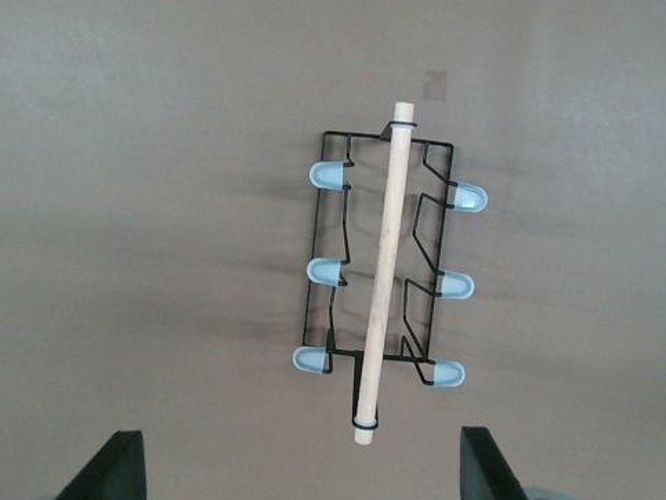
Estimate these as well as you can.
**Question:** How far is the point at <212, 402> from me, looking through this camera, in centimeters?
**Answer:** 59 centimeters.

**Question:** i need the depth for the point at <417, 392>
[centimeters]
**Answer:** 57 centimeters.

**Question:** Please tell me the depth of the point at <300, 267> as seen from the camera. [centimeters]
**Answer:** 56 centimeters.

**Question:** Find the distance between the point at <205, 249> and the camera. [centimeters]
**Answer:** 56 centimeters.

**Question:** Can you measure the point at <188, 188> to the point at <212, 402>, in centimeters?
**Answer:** 23 centimeters.

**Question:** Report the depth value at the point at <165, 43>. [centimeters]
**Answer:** 53 centimeters.

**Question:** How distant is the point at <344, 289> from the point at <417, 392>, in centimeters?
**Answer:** 14 centimeters.

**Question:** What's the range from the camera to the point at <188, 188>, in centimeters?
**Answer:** 55 centimeters.

